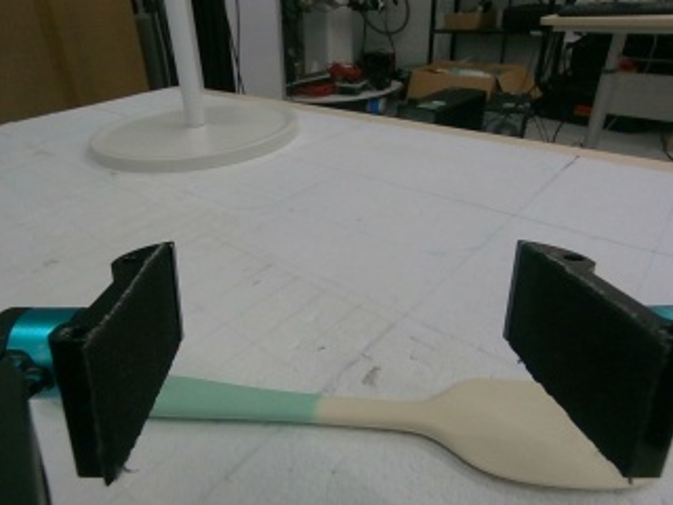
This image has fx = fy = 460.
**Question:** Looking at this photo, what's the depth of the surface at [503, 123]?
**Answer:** It's roughly 167 cm from the lens.

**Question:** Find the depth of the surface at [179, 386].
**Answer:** 16 cm from the camera.

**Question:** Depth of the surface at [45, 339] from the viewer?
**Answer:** Its depth is about 7 cm.

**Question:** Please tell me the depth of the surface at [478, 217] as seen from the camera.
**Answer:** 29 cm.

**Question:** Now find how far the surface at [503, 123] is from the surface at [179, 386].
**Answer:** Looks like 171 cm.

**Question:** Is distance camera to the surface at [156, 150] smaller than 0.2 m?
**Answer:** nope

